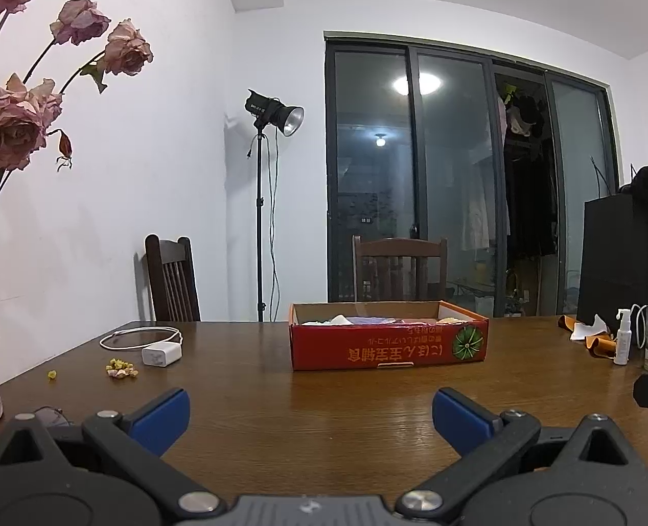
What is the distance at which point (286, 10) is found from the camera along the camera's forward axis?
215.5cm

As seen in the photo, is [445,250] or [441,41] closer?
[445,250]

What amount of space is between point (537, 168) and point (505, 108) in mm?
594

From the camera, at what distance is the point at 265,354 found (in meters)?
0.65

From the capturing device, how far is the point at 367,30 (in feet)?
7.20

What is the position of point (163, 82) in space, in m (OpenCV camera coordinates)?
(-0.541, -0.634, 1.128)

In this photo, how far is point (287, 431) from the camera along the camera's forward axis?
1.189 ft

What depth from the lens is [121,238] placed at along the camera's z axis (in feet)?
2.97

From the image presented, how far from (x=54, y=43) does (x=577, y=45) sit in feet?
11.25

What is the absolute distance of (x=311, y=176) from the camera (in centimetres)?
221.6

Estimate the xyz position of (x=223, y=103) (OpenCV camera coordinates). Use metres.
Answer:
(-0.571, -0.935, 2.035)

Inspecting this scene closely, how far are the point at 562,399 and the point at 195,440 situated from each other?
444 mm

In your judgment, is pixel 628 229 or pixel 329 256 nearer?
pixel 628 229

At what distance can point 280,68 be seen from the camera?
2.18 m

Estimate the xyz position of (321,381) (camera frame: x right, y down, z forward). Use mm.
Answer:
(-4, 165, 516)

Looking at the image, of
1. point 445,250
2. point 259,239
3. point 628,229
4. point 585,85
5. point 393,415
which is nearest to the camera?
point 393,415

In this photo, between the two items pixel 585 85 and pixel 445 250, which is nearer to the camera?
pixel 445 250

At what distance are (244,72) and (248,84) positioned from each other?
9.8 cm

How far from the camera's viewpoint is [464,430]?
121mm

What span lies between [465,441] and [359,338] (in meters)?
0.45

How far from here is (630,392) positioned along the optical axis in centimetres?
38.6

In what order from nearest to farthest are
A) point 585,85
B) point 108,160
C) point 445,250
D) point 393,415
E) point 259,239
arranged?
point 393,415 < point 108,160 < point 445,250 < point 259,239 < point 585,85

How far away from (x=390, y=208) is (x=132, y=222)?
5.618 ft
